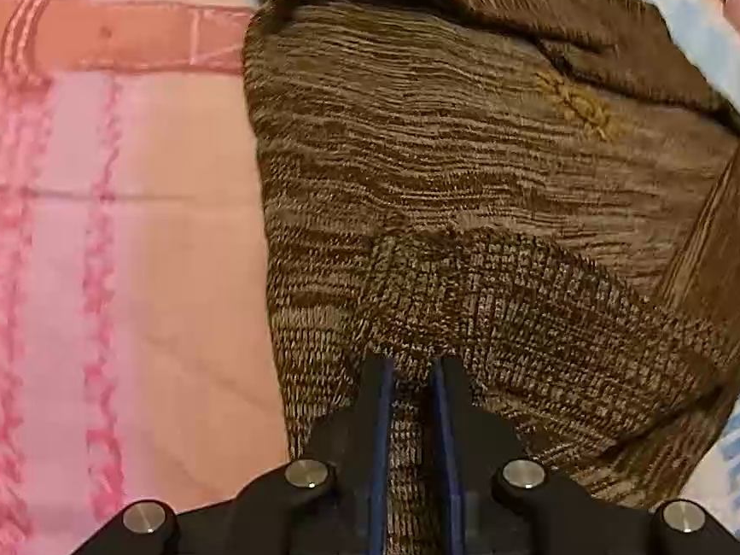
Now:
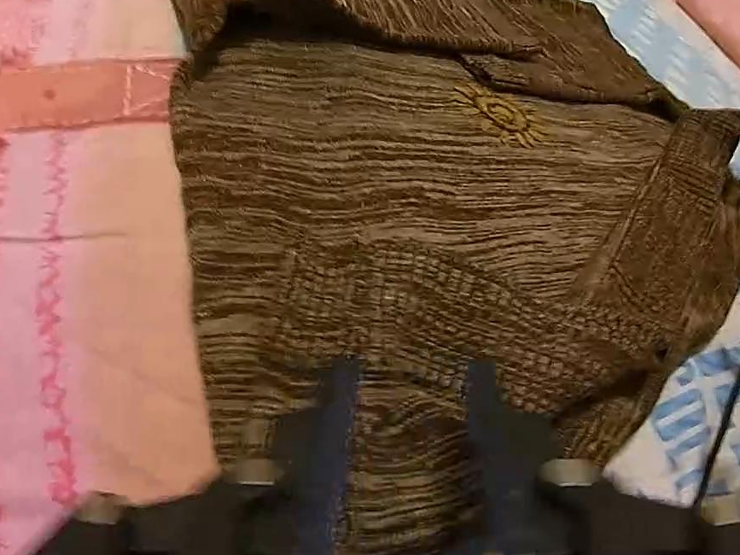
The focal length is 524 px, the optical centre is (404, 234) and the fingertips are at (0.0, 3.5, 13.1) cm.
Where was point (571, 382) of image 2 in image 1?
[666, 395]
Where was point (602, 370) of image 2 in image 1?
[693, 383]
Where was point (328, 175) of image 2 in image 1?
[417, 151]
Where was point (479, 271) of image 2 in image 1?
[589, 265]
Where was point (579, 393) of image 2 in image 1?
[671, 407]
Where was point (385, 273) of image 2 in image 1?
[482, 274]
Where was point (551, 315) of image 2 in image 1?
[655, 319]
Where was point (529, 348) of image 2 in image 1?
[632, 357]
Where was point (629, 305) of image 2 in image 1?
[709, 317]
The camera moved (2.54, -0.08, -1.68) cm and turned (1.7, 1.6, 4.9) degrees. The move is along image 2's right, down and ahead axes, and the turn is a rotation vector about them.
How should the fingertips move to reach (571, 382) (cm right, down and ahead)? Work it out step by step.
In image 1: (666, 395)
Lens distortion: too large to triangulate
Estimated depth ≈ 15.4 cm
Right of the camera ≈ 5.2 cm
Down from the camera ≈ 4.6 cm
From the fingertips = (right, down, depth) - fingertips = (5.2, 4.6, 15.4) - (0.0, 3.5, 13.1) = (5.2, 1.1, 2.3) cm
If I closed now, would that point be between the fingertips? no
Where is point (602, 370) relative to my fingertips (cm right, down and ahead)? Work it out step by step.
In image 1: (693, 383)
Lens distortion: too large to triangulate
Estimated depth ≈ 16.0 cm
Right of the camera ≈ 6.5 cm
Down from the camera ≈ 4.5 cm
From the fingertips = (right, down, depth) - fingertips = (6.5, 4.5, 16.0) - (0.0, 3.5, 13.1) = (6.5, 1.0, 2.9) cm
If I closed now, would that point be between the fingertips? no
